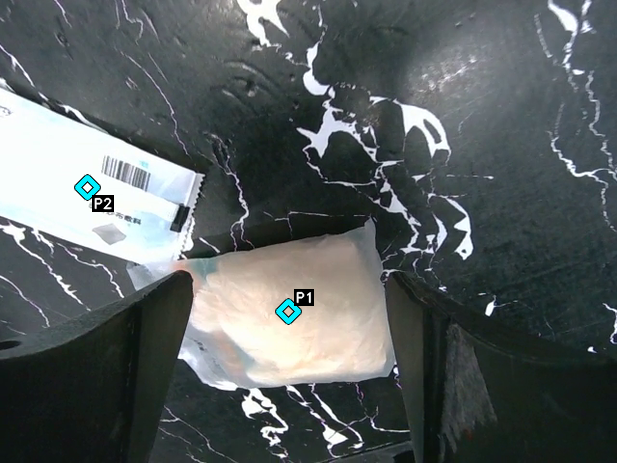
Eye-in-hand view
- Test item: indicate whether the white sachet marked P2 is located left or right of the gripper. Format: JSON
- {"estimate": "left"}
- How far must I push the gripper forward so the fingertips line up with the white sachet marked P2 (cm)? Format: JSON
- {"estimate_cm": 3.5}
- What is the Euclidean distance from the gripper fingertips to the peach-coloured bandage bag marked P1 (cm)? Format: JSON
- {"estimate_cm": 2.7}
